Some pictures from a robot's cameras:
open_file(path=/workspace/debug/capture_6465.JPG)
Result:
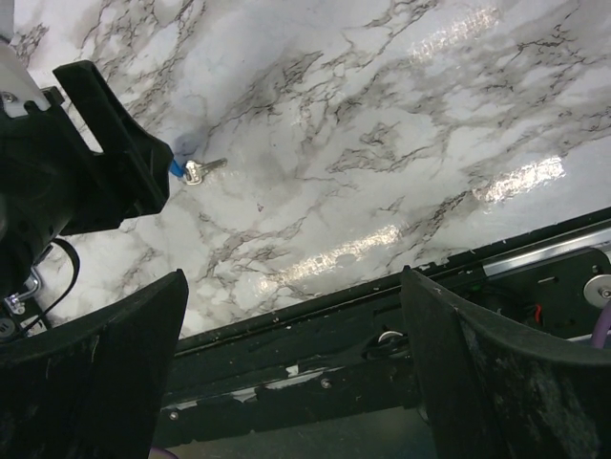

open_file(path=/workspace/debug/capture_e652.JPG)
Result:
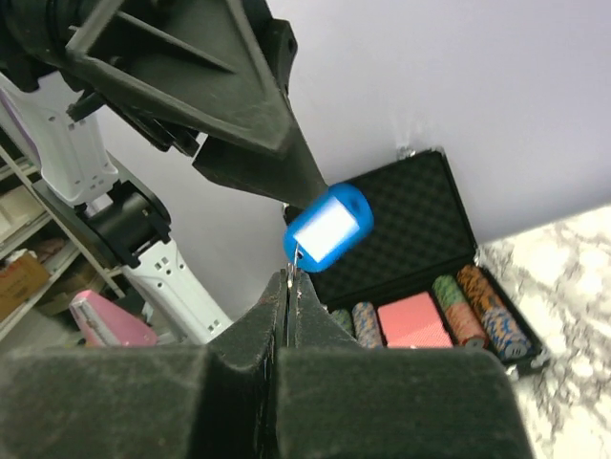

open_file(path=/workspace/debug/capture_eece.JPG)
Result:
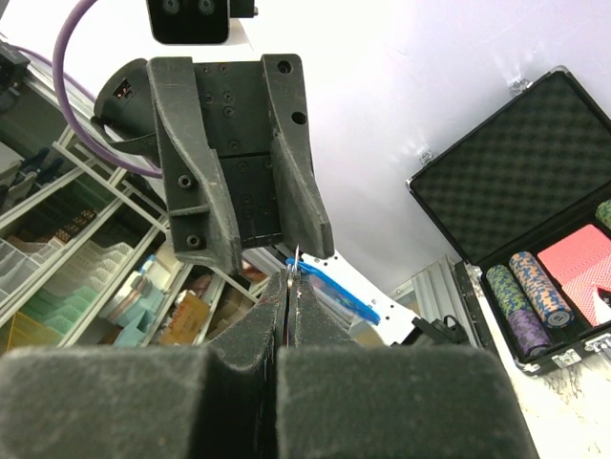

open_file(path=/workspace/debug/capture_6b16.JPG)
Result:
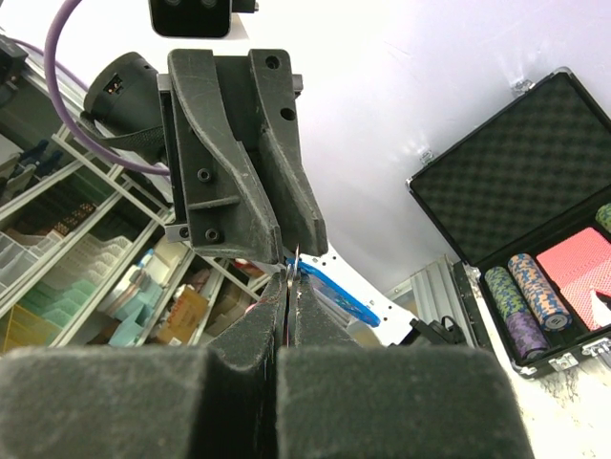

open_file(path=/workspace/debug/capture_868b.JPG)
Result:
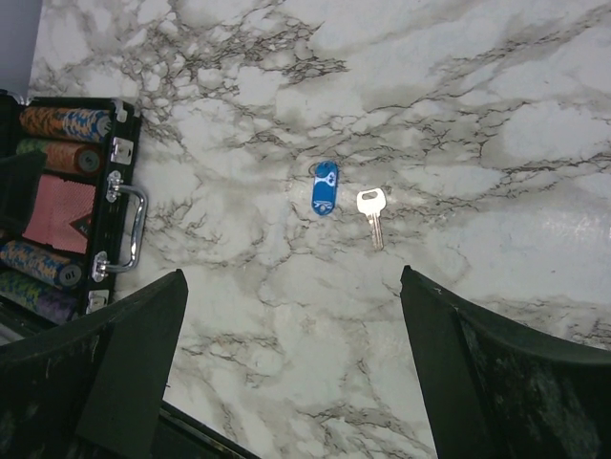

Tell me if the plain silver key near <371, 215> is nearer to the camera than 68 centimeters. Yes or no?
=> yes
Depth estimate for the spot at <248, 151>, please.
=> around 38.6 centimeters
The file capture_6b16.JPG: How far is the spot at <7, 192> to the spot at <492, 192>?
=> around 248.6 centimeters
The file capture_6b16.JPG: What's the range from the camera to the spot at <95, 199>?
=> around 247.5 centimeters
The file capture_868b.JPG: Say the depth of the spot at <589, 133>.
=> around 25.5 centimeters
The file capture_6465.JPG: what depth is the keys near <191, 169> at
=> around 39.2 centimeters
